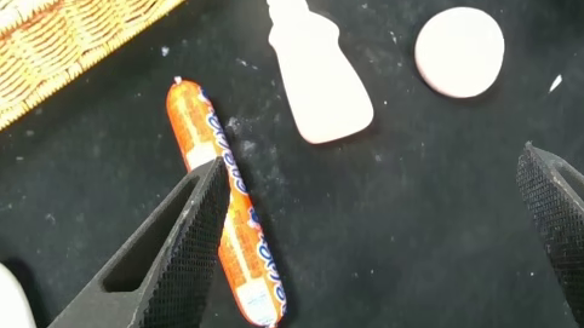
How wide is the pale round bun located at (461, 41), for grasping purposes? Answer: My estimate is 6.6 cm.
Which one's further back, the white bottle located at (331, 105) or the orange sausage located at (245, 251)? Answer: The white bottle is the more distant one.
